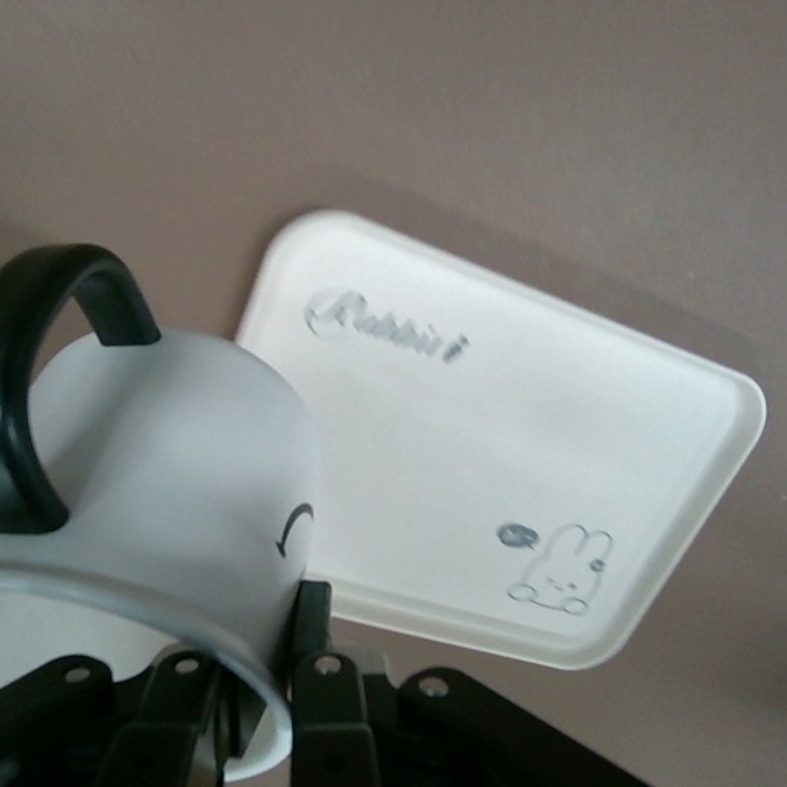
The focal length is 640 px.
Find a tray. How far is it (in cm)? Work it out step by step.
Location: (528, 458)
Opposite edges: (395, 630), (535, 290)
Size in pixels = √((535 - 395)² + (630 - 290)²) = 368 px
Real size ≈ 22.5 cm
Distance from the camera = focal length × real size / size in pixels = 640 × 22.5 / 368 = 39.1 cm
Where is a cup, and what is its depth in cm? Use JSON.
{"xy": [128, 517], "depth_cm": 12.1}
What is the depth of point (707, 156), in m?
0.319
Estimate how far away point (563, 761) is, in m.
0.091
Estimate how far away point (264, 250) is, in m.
0.312
